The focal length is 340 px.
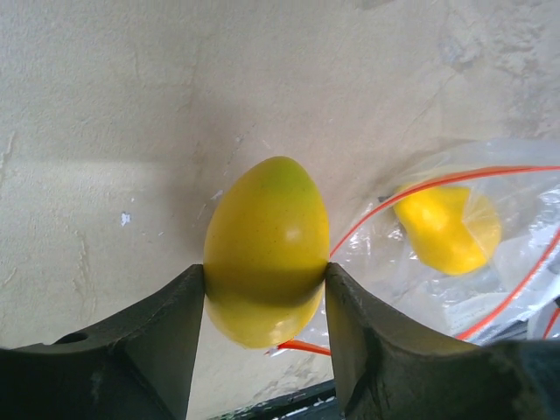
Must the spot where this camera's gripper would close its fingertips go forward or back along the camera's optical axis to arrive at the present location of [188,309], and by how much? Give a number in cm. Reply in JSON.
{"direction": "back", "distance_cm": 3.3}

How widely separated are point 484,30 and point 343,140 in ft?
0.439

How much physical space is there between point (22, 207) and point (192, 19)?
0.124 m

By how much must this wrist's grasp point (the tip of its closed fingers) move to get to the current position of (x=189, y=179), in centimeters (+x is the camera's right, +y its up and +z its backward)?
(-4.8, 4.4, -5.1)

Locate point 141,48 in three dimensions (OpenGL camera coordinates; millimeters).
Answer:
(-67, 77, -157)

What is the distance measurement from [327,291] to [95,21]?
15.0 cm

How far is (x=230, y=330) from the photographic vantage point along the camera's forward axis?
13.7 cm

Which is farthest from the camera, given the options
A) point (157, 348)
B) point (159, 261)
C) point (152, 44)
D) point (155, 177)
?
point (159, 261)

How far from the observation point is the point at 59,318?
0.205 m

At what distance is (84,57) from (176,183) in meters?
0.075

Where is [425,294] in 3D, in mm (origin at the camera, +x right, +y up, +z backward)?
(168, -97, -404)

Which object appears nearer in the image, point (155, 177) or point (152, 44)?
point (152, 44)

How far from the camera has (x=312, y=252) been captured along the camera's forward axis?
0.427ft

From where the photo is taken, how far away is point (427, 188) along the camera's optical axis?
27.2cm

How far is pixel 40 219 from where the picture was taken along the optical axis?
173mm

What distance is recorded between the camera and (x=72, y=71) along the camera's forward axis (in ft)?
0.490

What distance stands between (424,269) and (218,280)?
0.306 m

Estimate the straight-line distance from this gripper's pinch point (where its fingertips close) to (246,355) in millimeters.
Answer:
190

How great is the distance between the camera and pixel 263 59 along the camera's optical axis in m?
0.184

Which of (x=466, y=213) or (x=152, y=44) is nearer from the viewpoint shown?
(x=152, y=44)

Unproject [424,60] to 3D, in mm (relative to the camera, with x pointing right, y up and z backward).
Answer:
(97, 105, -234)

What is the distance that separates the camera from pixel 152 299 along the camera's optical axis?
3.97 inches

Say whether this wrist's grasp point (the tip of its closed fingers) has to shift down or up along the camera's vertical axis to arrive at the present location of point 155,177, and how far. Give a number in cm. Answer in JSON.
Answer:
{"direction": "up", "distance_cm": 4.5}

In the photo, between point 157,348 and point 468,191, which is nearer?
point 157,348

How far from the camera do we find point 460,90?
26.4 cm

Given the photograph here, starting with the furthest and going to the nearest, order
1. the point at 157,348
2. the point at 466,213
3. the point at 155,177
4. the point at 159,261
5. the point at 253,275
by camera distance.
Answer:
the point at 466,213, the point at 159,261, the point at 155,177, the point at 253,275, the point at 157,348

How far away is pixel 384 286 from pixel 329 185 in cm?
15.8
